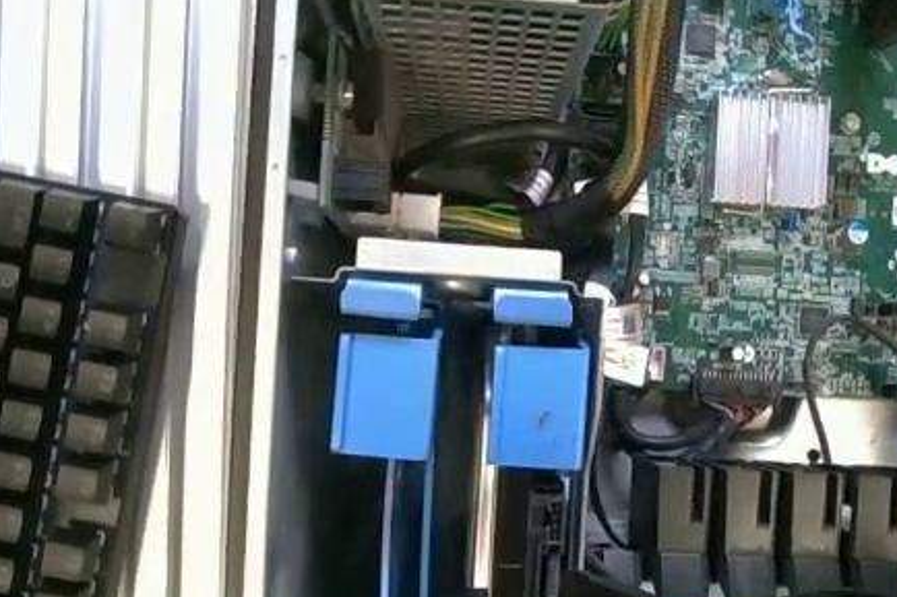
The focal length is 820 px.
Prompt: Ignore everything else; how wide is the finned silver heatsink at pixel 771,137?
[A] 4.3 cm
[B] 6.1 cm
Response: A

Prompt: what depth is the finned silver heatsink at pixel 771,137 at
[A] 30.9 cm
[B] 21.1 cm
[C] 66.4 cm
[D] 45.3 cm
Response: A

